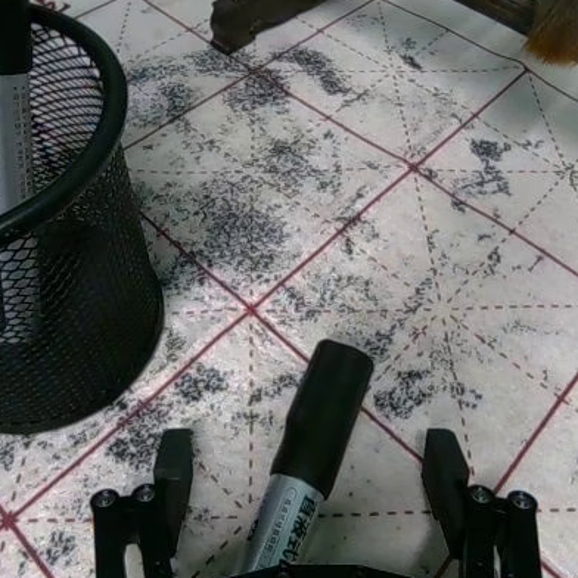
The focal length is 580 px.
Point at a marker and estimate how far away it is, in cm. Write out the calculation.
Position in the image: (325, 407)
Edges: (277, 453), (336, 473)
Apparent span = sqrt((336 - 277)**2 + (473 - 453)**2) = 62 px
True span ~ 1.8 cm
Distance = focal length * true span / apparent span = 580 * 1.8 / 62 = 16.8 cm
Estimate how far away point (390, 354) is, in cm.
20.2
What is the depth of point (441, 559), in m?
0.166
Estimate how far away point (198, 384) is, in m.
0.193
